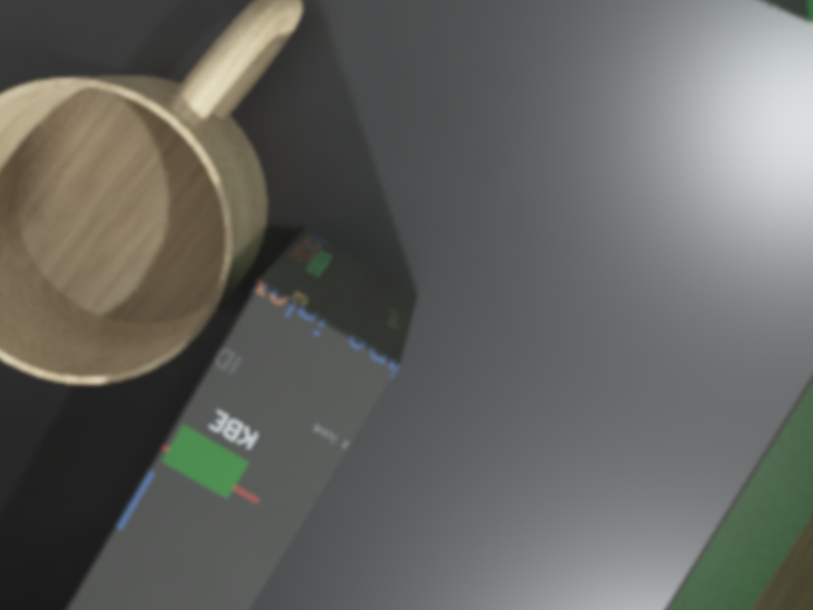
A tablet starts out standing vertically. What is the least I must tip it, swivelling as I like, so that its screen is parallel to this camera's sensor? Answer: about 78 deg
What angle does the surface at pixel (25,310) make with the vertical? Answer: about 1 deg
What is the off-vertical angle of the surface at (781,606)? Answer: about 0 deg
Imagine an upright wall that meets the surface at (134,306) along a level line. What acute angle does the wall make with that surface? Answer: about 90 deg
